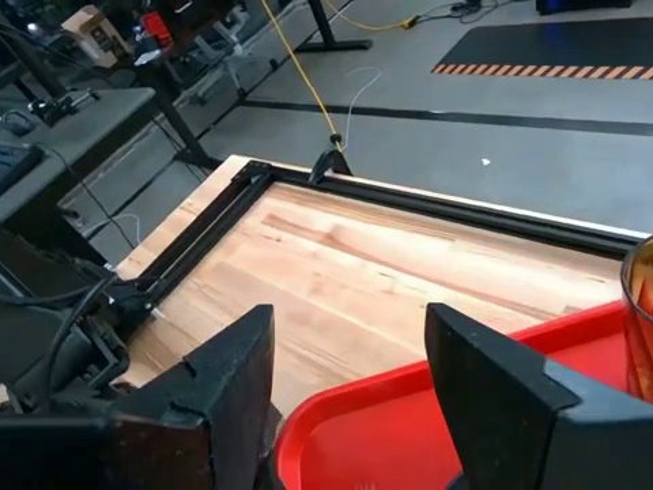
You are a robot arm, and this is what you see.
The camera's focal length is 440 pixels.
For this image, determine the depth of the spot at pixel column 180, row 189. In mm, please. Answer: 2736
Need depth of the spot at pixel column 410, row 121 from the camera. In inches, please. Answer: 93.5
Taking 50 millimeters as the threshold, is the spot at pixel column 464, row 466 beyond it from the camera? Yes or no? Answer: Yes.
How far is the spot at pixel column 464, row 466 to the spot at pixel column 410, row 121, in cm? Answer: 243.0
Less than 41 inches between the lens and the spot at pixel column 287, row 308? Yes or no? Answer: Yes.
